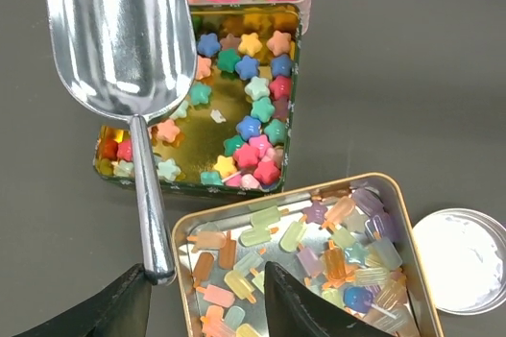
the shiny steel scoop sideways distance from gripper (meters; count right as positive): -0.04
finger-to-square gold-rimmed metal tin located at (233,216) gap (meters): 0.20
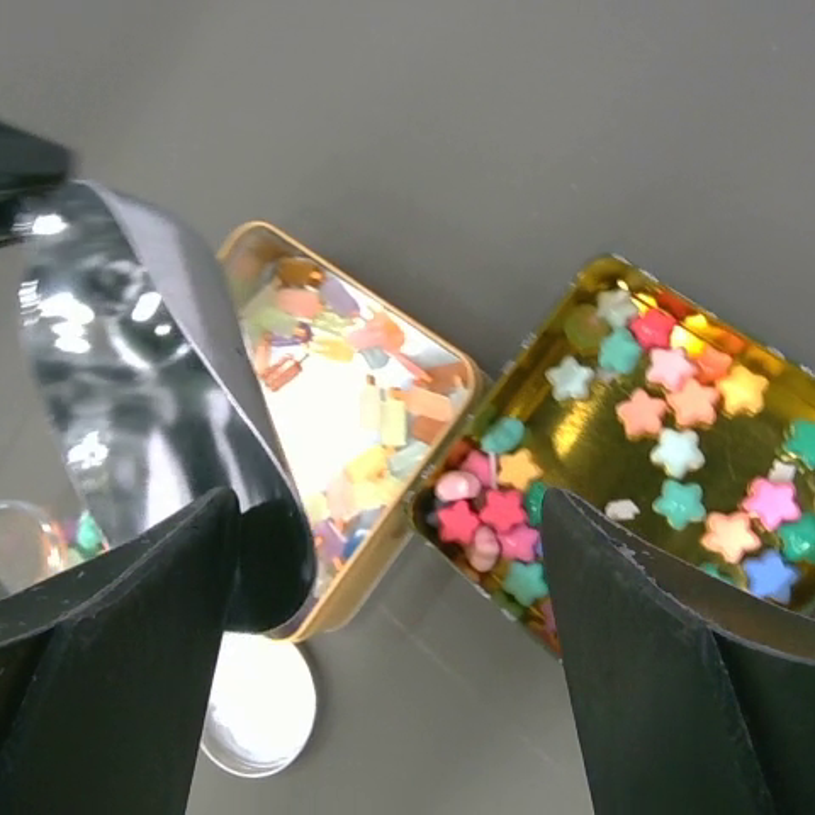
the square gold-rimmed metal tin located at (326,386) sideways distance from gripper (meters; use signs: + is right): -0.05
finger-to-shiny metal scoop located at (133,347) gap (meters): 0.07
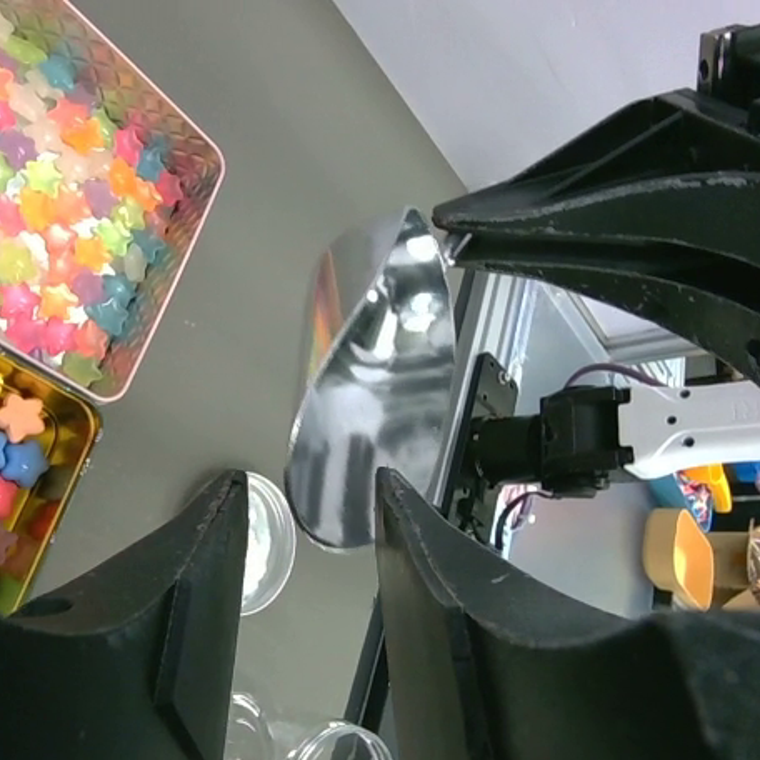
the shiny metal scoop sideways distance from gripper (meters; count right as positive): +0.02
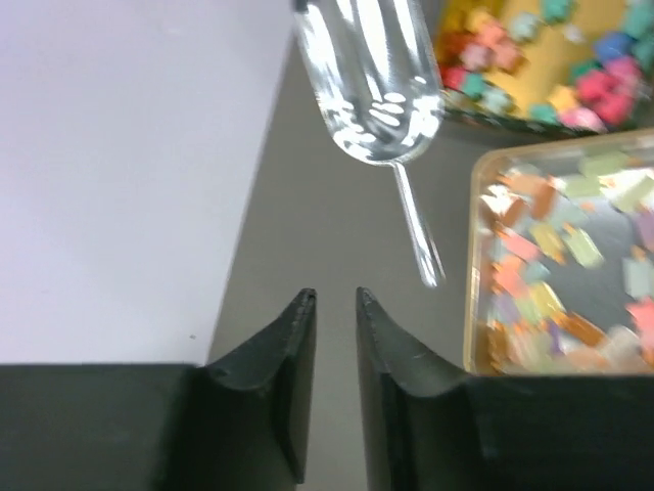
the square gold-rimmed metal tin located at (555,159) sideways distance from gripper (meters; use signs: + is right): +0.18
